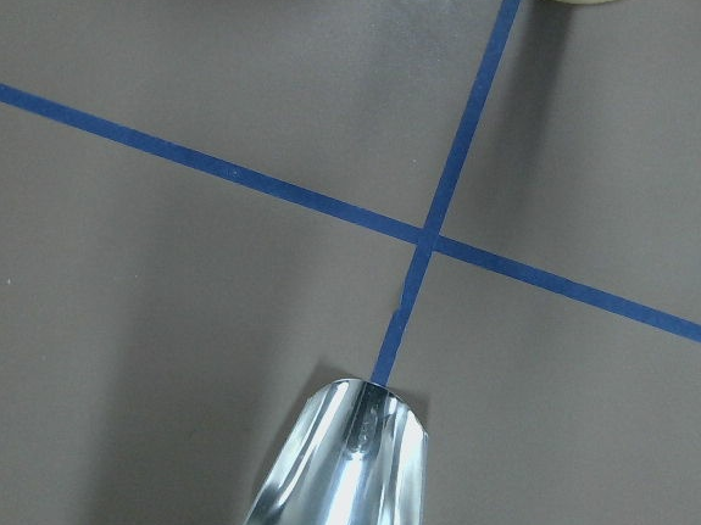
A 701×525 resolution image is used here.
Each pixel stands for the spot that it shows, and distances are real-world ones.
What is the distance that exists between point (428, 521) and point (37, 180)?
0.30 meters

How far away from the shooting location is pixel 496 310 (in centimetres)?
32.8

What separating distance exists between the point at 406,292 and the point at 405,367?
43 millimetres

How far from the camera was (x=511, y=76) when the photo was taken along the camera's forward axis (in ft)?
1.07

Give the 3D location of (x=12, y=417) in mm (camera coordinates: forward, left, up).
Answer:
(324, 193, -89)

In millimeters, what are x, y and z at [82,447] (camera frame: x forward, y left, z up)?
(325, 154, -106)

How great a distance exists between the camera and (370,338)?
327 millimetres

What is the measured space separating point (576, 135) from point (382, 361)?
0.568ft

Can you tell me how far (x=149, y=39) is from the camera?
0.32 meters

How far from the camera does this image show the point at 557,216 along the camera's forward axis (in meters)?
0.33

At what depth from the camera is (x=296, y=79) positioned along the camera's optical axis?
1.061 ft

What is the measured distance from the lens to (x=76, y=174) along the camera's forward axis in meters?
0.32

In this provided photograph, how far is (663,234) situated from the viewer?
1.079ft

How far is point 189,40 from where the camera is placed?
0.32 metres

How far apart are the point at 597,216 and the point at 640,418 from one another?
12.1 centimetres

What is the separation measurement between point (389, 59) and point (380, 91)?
20mm

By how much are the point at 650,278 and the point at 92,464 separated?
34.1 cm

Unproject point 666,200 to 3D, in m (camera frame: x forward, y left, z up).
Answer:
(0.329, -0.185, 0.036)
